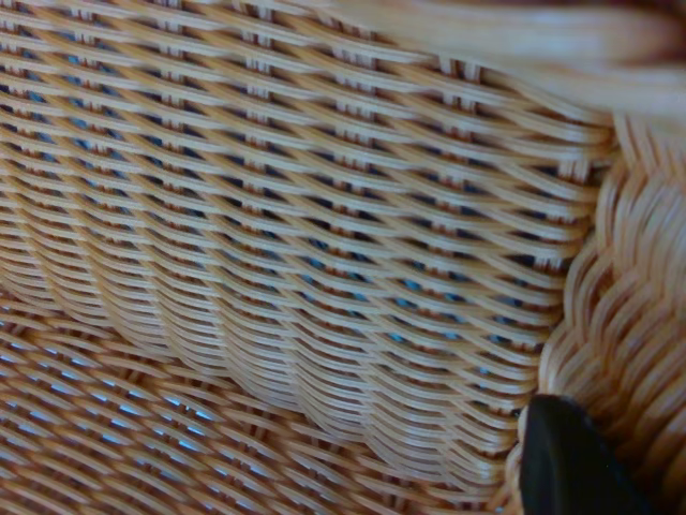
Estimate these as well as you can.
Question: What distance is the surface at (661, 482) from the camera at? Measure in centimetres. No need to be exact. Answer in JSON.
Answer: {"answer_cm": 11}

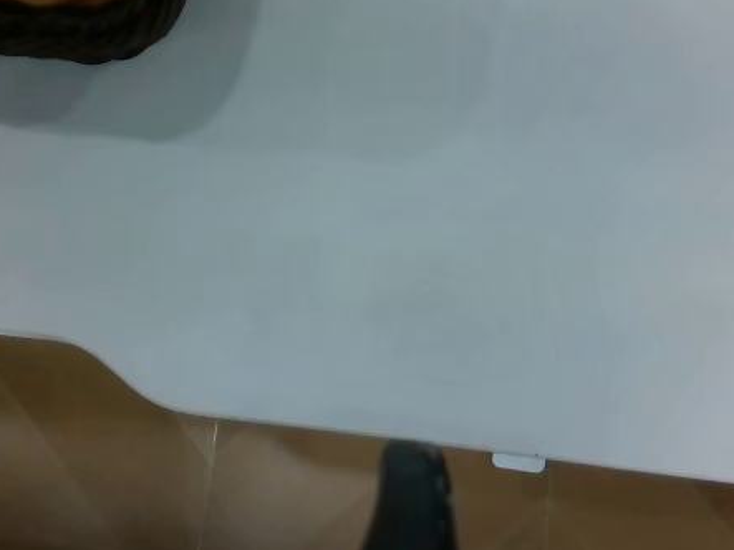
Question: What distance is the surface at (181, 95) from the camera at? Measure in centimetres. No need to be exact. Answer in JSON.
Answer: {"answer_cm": 43}

